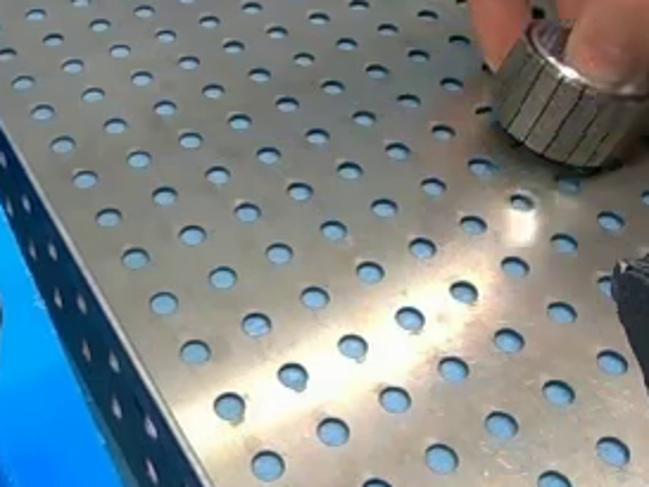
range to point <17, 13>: 27.1 centimetres
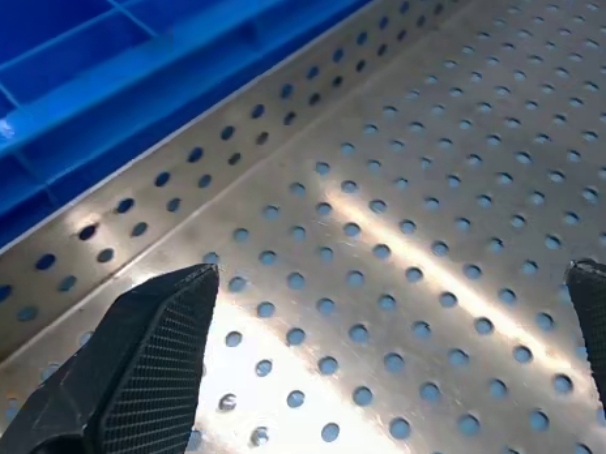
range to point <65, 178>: 18.5 centimetres
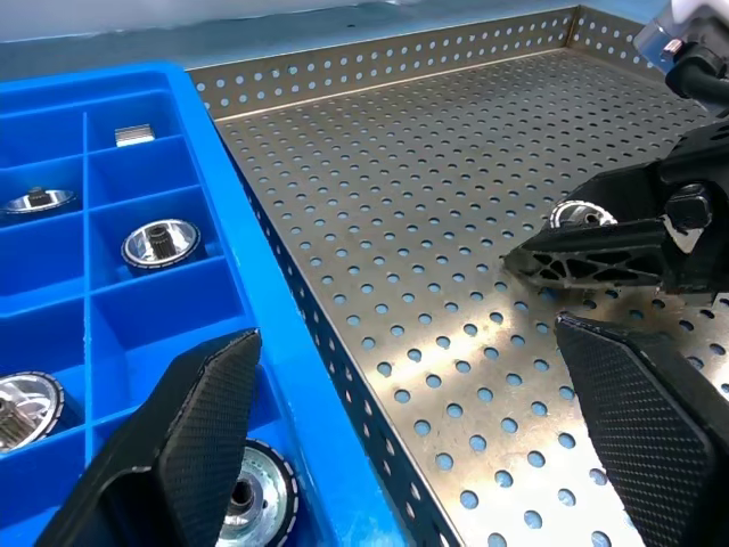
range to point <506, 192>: 28.2 centimetres
